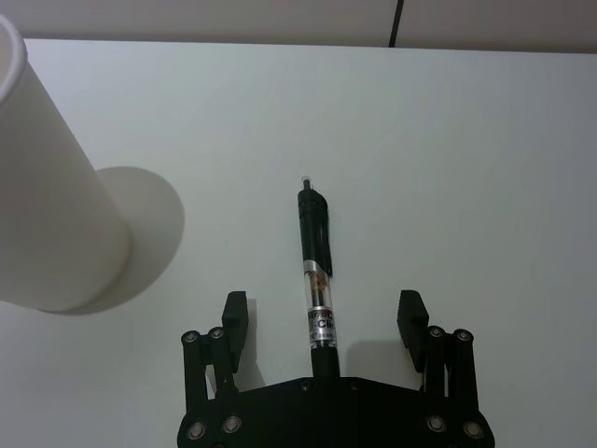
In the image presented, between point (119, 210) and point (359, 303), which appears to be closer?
point (359, 303)

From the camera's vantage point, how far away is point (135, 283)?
0.635 feet

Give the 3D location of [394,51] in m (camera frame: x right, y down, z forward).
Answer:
(0.074, -0.136, 0.288)

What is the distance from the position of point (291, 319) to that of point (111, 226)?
0.100m

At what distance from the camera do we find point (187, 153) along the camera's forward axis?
239 millimetres

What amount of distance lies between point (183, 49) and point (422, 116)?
19.6 centimetres

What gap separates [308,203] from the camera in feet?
0.676

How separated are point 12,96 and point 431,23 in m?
0.276

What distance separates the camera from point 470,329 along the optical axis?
17.9 centimetres

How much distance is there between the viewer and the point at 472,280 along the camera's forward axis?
0.192m

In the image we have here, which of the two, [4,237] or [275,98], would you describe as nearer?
[4,237]

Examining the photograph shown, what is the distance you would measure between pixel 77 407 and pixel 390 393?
14.1 cm

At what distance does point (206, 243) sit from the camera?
20.5 cm

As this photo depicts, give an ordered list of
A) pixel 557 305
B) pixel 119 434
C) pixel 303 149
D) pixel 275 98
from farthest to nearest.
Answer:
pixel 275 98
pixel 303 149
pixel 557 305
pixel 119 434

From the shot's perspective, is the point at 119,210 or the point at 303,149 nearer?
the point at 119,210

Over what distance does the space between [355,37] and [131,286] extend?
0.805ft

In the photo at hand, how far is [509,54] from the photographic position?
0.285 m

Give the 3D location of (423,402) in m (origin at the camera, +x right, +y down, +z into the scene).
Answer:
(0.037, 0.053, 0.108)

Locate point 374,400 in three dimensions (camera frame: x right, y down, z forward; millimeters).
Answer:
(22, 53, 109)

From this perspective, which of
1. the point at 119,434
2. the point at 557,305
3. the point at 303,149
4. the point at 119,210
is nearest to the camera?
the point at 119,434

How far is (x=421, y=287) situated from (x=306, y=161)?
0.103 metres

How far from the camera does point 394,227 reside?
208 mm

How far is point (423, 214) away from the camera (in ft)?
0.697
